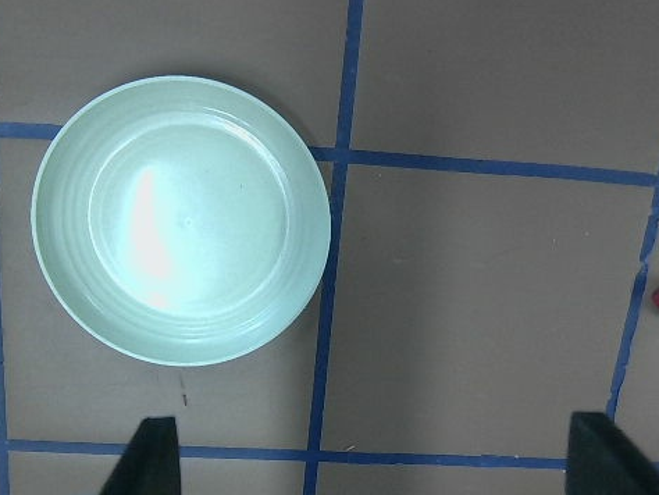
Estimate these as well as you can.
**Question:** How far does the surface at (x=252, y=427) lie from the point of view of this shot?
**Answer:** It's roughly 50.4 cm from the lens.

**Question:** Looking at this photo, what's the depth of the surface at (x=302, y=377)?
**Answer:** 49.7 cm from the camera.

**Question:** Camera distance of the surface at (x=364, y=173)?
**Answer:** Close to 46.4 cm.

